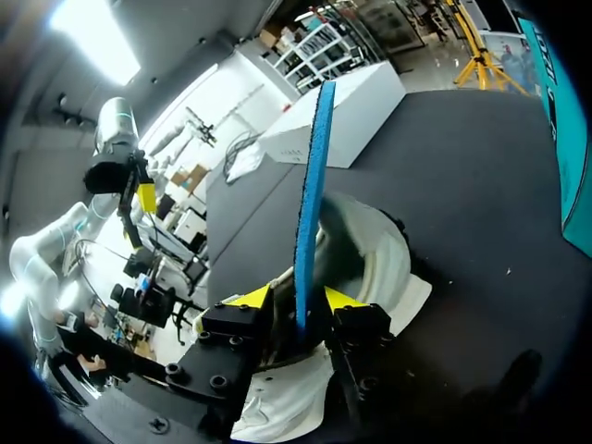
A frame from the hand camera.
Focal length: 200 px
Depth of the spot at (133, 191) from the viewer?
24.3 cm.

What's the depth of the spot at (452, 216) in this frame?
15.8 cm.

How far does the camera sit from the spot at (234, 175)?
85.4 cm.

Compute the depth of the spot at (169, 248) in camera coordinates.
175.8 cm.

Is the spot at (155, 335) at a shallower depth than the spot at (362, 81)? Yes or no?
No.

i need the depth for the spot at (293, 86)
423.6 cm.

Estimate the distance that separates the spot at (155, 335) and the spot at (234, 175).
414.9 cm.

